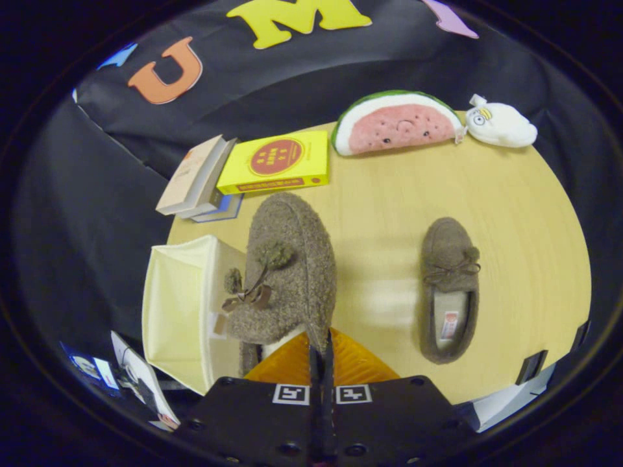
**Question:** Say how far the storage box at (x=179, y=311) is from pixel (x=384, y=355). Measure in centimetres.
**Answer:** 39.7 cm

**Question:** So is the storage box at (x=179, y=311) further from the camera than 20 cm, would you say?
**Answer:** Yes

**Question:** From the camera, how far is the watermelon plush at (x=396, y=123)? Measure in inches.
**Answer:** 13.6 in

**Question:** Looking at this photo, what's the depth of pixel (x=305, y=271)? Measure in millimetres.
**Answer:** 128 mm

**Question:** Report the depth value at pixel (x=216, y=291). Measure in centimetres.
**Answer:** 24.4 cm

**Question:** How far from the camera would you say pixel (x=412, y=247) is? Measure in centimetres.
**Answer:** 31.5 cm

